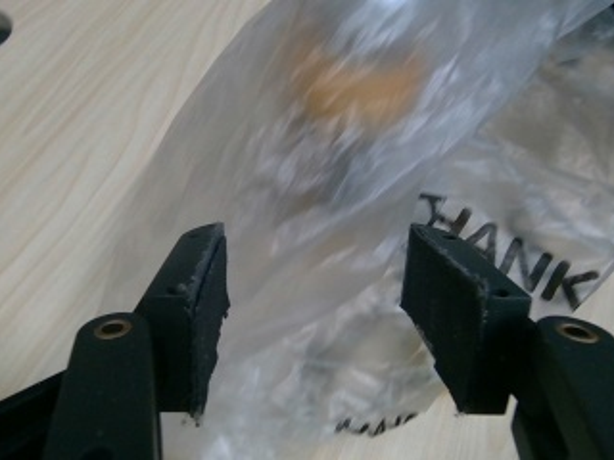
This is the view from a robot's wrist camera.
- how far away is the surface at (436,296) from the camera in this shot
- 90 millimeters.
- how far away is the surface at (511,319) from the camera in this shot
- 73 millimeters.
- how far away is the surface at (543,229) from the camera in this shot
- 255 millimeters.
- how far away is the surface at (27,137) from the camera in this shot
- 272 millimeters.
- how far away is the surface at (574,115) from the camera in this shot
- 335 millimeters.
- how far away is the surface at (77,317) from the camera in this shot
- 229 millimeters.
